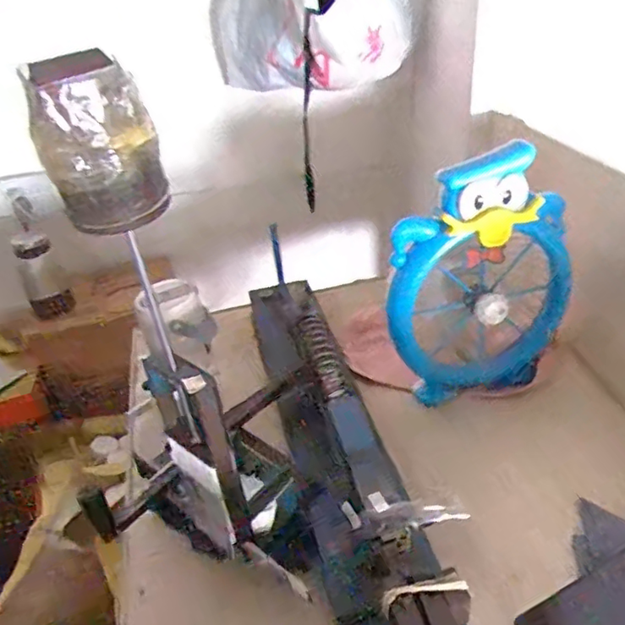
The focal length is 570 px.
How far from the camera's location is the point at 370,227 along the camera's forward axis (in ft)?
5.053

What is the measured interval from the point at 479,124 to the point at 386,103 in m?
0.264

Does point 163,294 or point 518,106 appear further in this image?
point 518,106

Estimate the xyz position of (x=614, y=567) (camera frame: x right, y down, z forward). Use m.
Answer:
(0.279, 0.235, 0.528)

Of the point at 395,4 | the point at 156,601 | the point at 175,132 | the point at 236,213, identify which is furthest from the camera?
the point at 236,213

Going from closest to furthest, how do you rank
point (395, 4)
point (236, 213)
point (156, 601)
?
1. point (156, 601)
2. point (395, 4)
3. point (236, 213)

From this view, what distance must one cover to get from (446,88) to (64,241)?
89.7cm

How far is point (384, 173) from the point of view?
1.390 m

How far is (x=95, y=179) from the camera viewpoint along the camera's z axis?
0.298 metres

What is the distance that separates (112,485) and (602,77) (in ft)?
4.277

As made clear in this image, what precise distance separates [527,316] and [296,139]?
2.138 feet

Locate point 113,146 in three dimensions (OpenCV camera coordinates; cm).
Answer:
(-10.2, -8.5, 29.5)

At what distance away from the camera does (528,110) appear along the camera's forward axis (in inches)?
45.57

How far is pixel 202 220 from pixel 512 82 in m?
0.705

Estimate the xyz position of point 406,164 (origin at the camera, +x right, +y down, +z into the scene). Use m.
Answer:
(0.227, -0.357, 1.379)

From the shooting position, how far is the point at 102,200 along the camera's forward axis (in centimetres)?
31.6

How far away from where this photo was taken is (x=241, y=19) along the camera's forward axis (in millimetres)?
970

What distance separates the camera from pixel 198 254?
140.5 cm

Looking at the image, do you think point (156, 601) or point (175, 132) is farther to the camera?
point (175, 132)

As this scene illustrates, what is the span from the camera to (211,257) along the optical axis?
1427 millimetres

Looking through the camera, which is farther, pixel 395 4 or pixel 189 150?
pixel 395 4

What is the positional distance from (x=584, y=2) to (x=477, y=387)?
84.0 cm

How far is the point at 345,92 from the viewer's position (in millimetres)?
1014
